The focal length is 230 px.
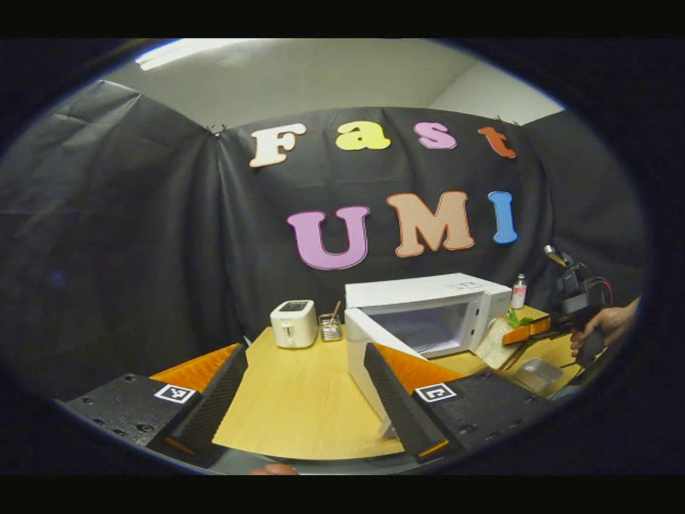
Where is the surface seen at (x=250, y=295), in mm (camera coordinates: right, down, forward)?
(-377, 184, 875)

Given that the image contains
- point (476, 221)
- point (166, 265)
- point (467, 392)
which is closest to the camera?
point (467, 392)

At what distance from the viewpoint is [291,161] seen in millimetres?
830

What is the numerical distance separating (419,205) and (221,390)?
882 mm

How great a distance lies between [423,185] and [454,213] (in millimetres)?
172

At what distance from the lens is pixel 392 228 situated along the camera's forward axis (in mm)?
865

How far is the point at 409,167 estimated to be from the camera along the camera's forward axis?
2.775 ft

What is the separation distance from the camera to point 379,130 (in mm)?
836

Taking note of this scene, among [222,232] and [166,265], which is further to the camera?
[222,232]

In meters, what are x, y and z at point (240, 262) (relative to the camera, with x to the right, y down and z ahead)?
(-0.415, 0.023, 0.859)

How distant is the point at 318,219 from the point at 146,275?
654 mm

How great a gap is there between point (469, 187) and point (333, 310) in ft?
2.653

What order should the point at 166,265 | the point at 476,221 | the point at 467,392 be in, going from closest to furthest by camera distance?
the point at 467,392, the point at 166,265, the point at 476,221

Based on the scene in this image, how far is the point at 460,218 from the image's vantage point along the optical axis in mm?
814

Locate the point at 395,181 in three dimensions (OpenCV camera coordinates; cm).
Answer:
(22.1, -34.0, 85.3)

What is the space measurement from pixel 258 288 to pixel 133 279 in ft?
1.643

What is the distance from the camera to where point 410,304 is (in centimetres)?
46.1

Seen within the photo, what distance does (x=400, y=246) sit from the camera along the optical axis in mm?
841

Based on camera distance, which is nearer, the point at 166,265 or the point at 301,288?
the point at 166,265

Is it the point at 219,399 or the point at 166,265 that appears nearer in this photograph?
the point at 219,399

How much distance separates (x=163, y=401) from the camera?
47mm

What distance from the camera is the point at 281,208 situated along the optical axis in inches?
33.27

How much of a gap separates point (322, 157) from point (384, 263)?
0.536 metres
